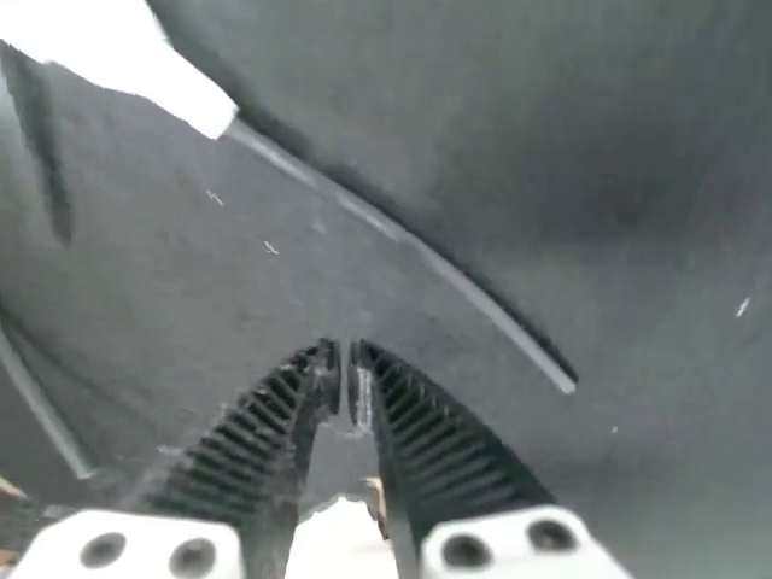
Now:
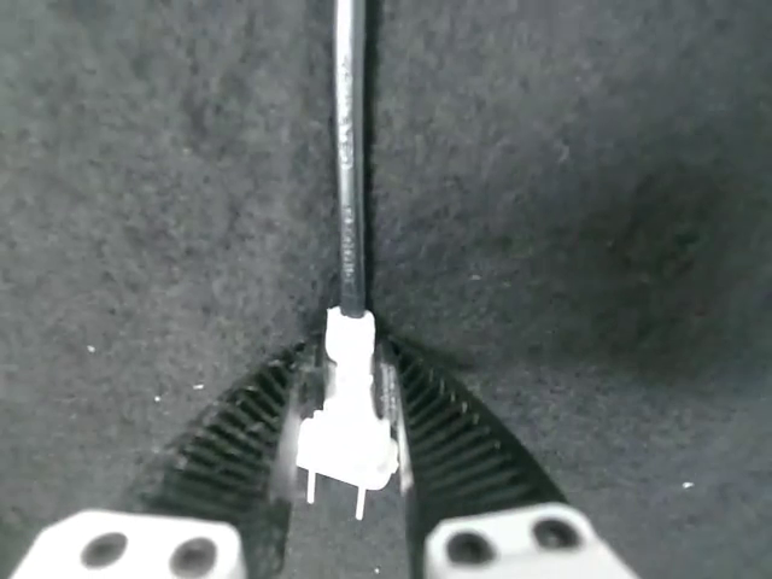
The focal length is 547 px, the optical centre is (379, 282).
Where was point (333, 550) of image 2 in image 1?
hidden
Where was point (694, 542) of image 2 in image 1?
[767, 358]
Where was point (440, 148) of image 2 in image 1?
out of view
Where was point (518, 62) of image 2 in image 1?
out of view
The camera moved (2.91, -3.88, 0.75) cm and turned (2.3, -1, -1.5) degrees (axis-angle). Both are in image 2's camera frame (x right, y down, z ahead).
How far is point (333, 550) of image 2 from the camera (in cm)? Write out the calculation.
In image 1: hidden, so can't triangulate
Estimated depth ~ 16.1 cm
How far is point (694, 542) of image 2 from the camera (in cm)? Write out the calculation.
In image 1: (767, 358)
Lens distortion: small
Without the rotation = (767, 358) rotated by (-2.3, 1, 1.5) degrees = (782, 392)
Disparity in y = 392 - 542 = -150 px
Pixels from centre = 392 - 282 = 110 px
Depth = (focal length * move down - pixels from centre * move ahead) / disparity = (547 * (-3.88) - 110 * 0.75) / (-150) = (-2122.36 - 82.5) / (-150) = -2204.86 / (-150) = 14.7 cm
